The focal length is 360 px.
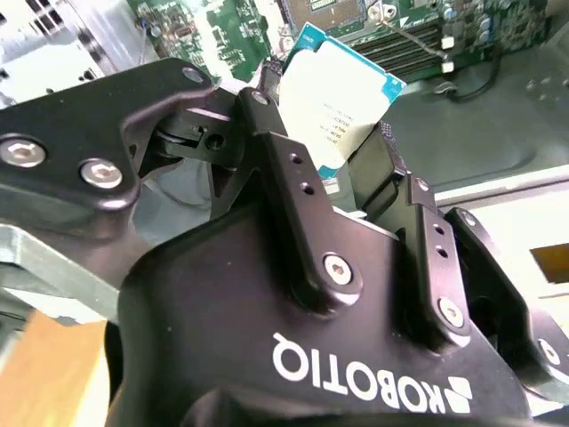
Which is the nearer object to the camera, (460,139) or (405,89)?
(460,139)

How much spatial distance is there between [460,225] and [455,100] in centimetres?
21.2

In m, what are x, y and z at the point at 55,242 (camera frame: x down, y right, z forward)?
(0.005, -0.038, 0.059)

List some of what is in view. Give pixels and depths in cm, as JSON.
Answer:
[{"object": "chip", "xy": [342, 97], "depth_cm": 12.9}]

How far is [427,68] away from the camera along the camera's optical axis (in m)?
0.298

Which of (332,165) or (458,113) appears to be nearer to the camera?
(332,165)

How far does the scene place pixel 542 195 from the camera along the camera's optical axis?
7.92 inches

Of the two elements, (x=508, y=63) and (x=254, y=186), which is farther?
(x=508, y=63)

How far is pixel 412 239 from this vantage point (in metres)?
0.086

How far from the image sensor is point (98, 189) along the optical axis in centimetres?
5.7

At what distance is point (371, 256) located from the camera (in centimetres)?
7.8

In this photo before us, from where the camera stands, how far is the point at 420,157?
0.818ft

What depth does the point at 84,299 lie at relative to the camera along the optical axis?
64 mm

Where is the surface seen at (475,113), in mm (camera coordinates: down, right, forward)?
(-74, 143, 262)

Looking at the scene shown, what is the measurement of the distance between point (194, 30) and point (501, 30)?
245 millimetres

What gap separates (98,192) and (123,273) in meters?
0.014

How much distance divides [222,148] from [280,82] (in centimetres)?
3.7

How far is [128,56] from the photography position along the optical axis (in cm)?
31.6
